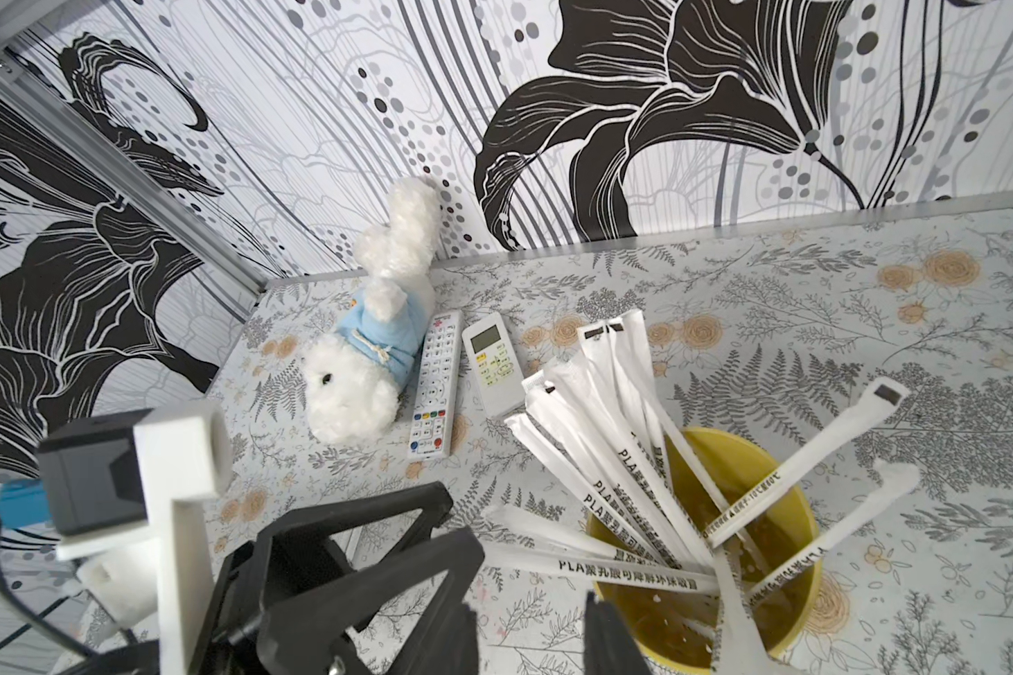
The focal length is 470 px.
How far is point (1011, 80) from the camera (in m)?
0.379
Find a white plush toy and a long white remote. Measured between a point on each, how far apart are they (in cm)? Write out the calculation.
White plush toy: at (359, 360), depth ≈ 51.2 cm
Long white remote: at (434, 403), depth ≈ 53.2 cm
Difference in the image plane ≈ 9.0 cm
Depth difference = 53.2 − 51.2 = 2.0 cm
Distance = √(difference in the image plane² + depth difference²) = √(9.0² + 2.0²) = 9.2 cm
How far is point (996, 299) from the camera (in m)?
0.388
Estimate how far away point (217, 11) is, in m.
0.481
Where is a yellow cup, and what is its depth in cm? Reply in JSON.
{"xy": [738, 463], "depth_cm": 26.6}
